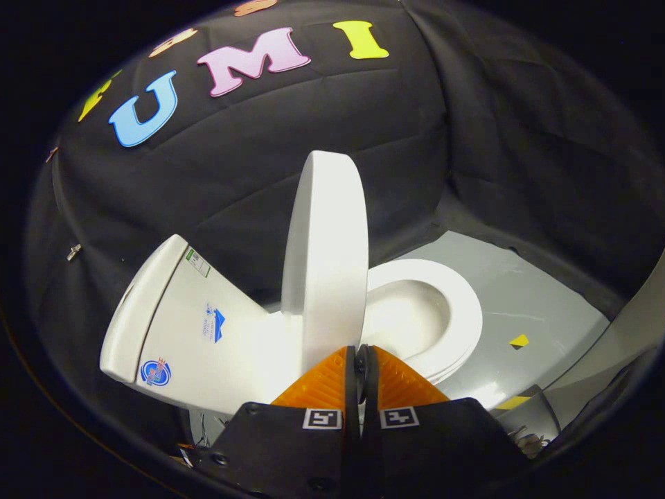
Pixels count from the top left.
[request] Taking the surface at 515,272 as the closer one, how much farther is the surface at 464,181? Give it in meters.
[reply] About 0.206 m further away.
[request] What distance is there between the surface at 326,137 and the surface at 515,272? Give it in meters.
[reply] 1.026 m or so.
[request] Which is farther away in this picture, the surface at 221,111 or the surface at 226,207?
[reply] Farther: the surface at 226,207
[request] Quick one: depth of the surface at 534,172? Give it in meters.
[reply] Approximately 0.579 m.
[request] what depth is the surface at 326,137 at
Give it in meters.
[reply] 0.753 m, roughly.
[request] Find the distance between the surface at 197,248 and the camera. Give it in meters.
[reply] Maybe 0.853 m.
